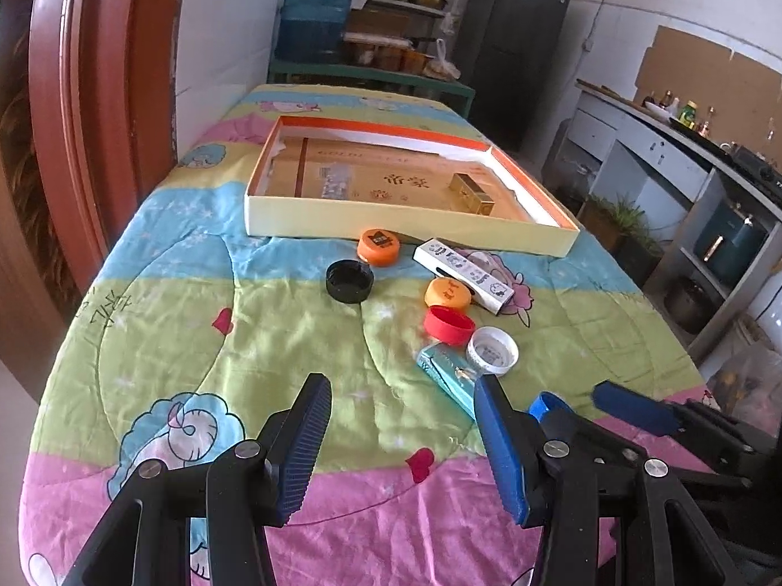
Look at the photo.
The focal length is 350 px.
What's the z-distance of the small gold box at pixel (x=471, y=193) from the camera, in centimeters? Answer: about 34.6 centimeters
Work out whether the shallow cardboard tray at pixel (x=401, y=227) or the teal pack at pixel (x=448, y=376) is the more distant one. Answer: the shallow cardboard tray
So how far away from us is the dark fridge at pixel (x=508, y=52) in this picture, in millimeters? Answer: about 1885 millimeters
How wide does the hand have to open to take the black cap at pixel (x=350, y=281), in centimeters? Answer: about 3.1 centimeters
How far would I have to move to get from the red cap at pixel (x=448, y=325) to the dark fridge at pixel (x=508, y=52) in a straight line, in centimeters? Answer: about 245.0 centimeters
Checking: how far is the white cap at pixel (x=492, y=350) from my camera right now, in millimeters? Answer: about 202 millimeters
